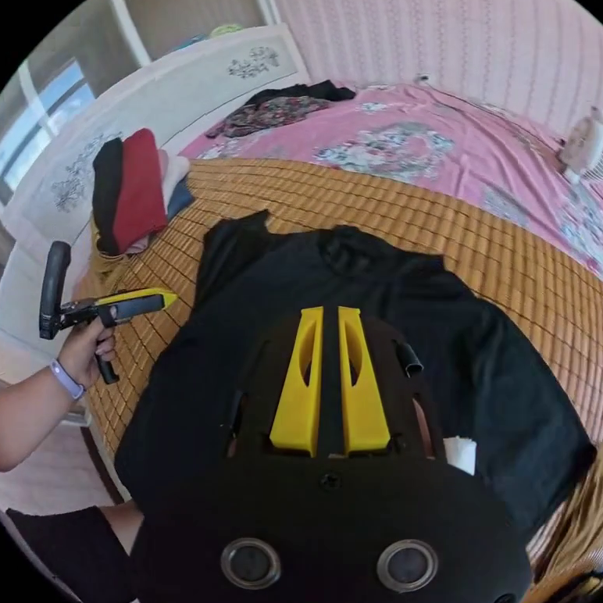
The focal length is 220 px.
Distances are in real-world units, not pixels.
The point at 290,219 to the point at 508,247, how far? No need to be exact.

Around 0.43 m, point to point.

What depth would a depth sensor at the camera report for the point at 290,219? No need to be exact.

I'd say 0.43 m.

Depth to the point at 240,266, please. No need to be exact.

It's roughly 0.38 m from the lens.

